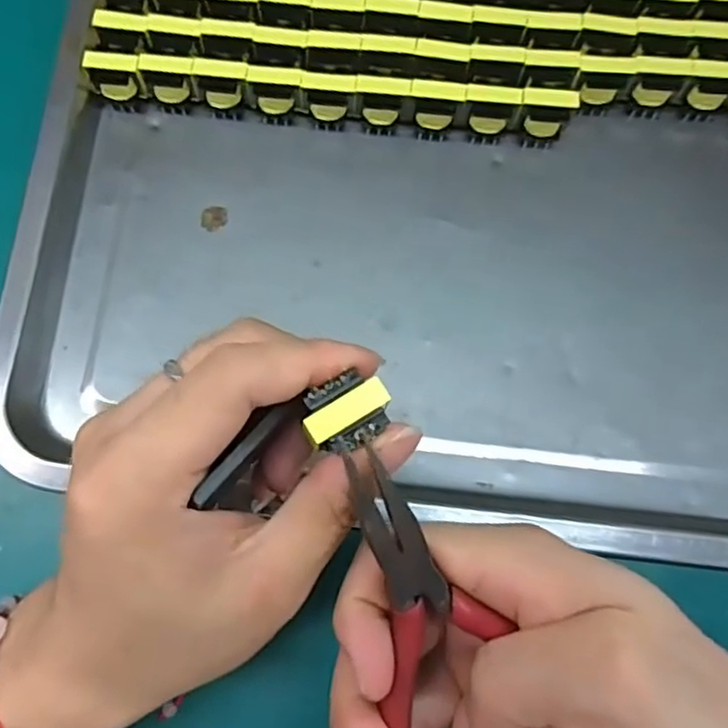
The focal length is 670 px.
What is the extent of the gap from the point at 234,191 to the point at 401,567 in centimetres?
20.2

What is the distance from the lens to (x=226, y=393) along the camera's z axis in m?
0.166

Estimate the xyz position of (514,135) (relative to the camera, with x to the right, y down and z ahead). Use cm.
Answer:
(7.0, -10.7, 32.3)

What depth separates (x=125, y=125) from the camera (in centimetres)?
31.6

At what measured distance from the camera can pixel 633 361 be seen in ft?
0.970

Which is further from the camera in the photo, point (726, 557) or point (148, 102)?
point (148, 102)

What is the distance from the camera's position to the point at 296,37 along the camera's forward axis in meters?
0.306

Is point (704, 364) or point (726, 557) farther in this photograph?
point (704, 364)

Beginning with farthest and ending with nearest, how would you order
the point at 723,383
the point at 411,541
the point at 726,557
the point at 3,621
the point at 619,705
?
the point at 723,383 > the point at 726,557 > the point at 3,621 > the point at 411,541 > the point at 619,705

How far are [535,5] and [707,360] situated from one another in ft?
0.581

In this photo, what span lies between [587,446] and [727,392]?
68mm

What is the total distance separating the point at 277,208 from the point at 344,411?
0.514ft

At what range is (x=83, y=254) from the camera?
0.299 meters

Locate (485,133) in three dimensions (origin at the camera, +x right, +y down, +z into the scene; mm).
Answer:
(55, -105, 314)

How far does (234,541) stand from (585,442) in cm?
16.8

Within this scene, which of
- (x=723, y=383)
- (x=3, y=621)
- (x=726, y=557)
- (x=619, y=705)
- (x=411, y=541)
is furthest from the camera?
(x=723, y=383)

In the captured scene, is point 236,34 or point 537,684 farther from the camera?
point 236,34

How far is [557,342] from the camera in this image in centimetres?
29.6

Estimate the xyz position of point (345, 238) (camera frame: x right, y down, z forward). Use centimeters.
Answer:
(-0.9, -5.7, 30.7)

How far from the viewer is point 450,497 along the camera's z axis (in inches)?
10.67

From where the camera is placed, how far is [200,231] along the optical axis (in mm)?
307

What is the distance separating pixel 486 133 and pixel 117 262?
17.9 centimetres

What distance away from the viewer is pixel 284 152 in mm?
317
